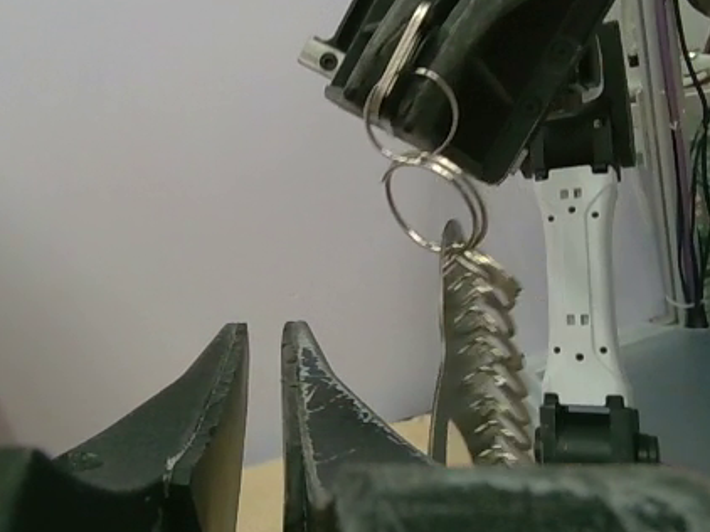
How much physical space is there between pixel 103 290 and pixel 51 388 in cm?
14.4

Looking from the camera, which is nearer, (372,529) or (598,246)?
(372,529)

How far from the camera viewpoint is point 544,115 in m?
0.201

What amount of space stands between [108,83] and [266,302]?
1.003 ft

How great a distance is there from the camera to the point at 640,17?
68.2cm

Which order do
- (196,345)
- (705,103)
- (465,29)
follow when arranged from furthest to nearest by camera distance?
(196,345) → (705,103) → (465,29)

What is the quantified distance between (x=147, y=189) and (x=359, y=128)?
24.7 cm

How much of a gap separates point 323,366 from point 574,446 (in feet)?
1.482

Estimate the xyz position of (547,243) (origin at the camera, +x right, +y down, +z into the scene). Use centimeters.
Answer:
(15.8, -1.9, 55.6)

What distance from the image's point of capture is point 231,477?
0.105m

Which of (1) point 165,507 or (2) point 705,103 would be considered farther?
(2) point 705,103

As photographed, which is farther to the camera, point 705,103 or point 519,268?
point 519,268

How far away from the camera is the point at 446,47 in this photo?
5.32 inches

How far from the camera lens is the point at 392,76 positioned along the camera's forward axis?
0.127 meters

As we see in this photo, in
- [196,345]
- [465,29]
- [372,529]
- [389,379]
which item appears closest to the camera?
[372,529]

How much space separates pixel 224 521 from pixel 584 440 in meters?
0.472

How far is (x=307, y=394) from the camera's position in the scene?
102 mm

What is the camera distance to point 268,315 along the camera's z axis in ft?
2.583

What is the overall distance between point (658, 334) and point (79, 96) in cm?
74.1

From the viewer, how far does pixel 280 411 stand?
2.726ft

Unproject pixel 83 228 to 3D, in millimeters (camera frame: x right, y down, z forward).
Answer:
(-306, -42, 713)

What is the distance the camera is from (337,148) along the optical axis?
738 millimetres

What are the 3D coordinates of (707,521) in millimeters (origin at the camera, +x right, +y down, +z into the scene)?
(18, 13, 35)
